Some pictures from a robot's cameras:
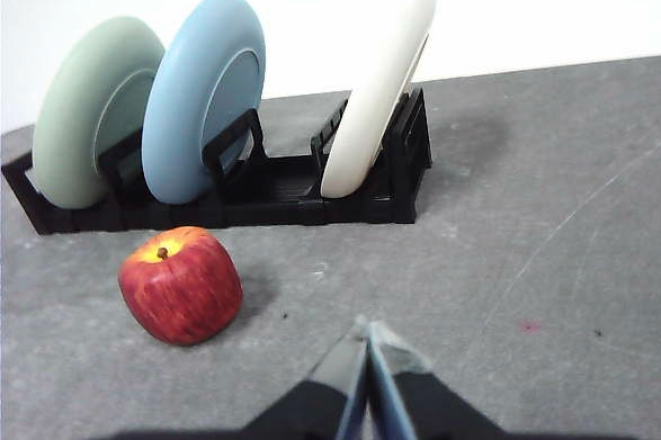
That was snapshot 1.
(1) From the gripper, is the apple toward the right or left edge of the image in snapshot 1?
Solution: left
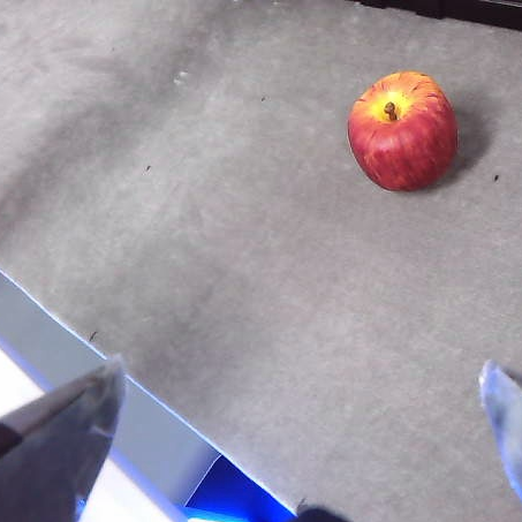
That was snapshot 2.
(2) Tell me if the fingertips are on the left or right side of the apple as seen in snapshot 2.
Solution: left
